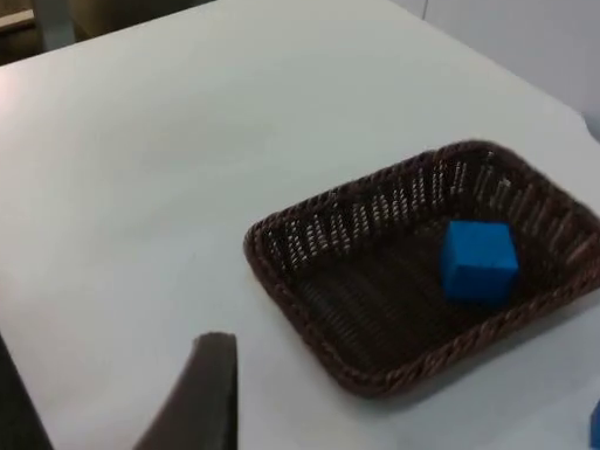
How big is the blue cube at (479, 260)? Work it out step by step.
Physical span ≈ 7.0 cm
Endpoints: (476, 302), (482, 222)
Span in the image = sqrt((482 - 476)^2 + (302 - 222)^2) = 80 px
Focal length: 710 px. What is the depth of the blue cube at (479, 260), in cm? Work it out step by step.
Depth = focal length * physical span / span in the image = 710 * 7.0 / 80 = 62.1 cm
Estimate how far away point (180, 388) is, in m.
0.094
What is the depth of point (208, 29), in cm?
101.1
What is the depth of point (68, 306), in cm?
65.0
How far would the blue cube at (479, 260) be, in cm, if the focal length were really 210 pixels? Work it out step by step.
Depth = focal length * physical span / span in the image = 210 * 7.0 / 80 = 18.4 cm
